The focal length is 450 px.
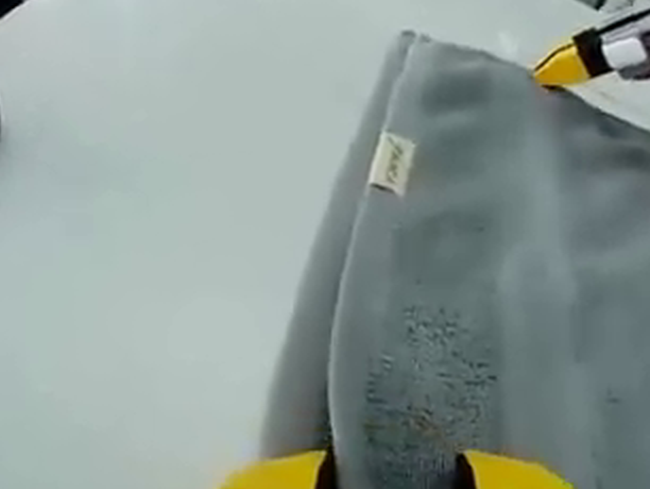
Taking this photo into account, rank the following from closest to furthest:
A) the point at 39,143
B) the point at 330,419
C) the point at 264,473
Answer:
1. the point at 264,473
2. the point at 330,419
3. the point at 39,143

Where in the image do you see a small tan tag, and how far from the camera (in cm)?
[391, 166], 21.1 cm

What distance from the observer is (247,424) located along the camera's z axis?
12.8 centimetres

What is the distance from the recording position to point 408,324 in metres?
0.155

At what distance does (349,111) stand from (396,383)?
0.162 meters

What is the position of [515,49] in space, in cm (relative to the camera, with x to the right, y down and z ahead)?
(18.9, -20.5, 40.5)

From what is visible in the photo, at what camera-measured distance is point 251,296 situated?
158mm

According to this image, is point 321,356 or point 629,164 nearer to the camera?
point 321,356

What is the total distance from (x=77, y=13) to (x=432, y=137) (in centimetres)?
28.2

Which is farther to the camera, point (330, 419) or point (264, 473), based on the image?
point (330, 419)

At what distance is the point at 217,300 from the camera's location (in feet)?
0.507

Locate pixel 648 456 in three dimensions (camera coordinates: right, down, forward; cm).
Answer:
(12.6, 8.7, 13.1)

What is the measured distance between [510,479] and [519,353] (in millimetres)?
79

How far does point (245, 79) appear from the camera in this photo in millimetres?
248

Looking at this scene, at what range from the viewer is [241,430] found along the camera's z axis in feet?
0.415

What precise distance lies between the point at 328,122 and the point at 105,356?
0.163 metres

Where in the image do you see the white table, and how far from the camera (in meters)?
(111, 288), 0.148 meters

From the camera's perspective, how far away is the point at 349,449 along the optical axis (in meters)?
0.121

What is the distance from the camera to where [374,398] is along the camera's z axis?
13.4 centimetres
